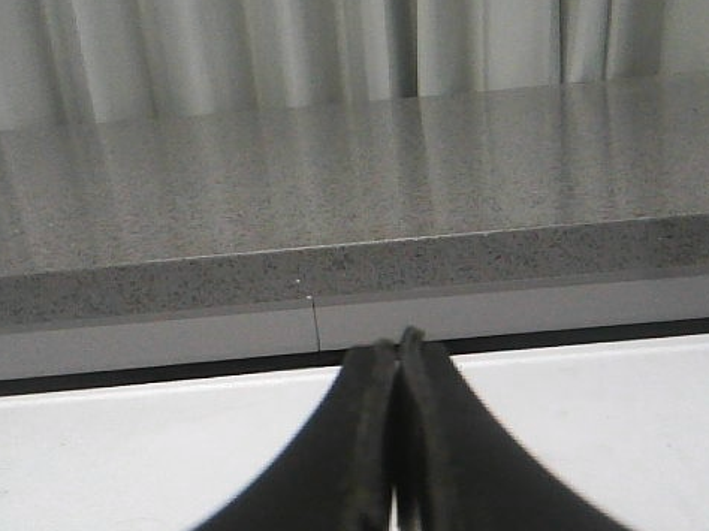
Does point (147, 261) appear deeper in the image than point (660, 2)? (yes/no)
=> No.
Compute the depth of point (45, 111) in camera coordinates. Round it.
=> The depth is 46in.
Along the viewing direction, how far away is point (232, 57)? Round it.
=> 44in from the camera.
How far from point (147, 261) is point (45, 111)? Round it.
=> I'd say 30in.
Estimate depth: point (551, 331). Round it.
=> Roughly 22in.
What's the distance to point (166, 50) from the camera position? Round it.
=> The camera is 44in from point (166, 50).
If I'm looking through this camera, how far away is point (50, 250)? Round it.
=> Maybe 23in.
